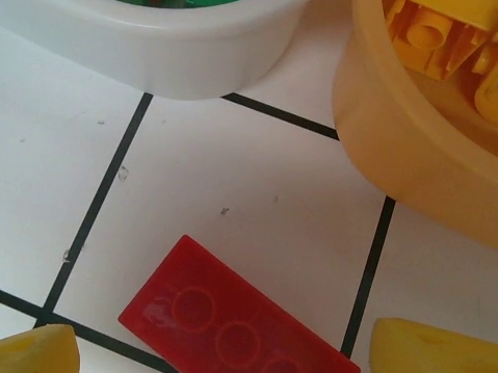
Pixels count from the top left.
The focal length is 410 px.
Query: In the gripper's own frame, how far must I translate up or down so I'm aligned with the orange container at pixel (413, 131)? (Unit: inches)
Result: 1.7 inches up
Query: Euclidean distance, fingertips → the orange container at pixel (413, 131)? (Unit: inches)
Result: approx. 2.6 inches
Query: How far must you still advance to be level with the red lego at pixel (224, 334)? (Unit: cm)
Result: approx. 1.9 centimetres
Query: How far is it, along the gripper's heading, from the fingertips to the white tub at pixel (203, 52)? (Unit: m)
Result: approx. 0.050 metres
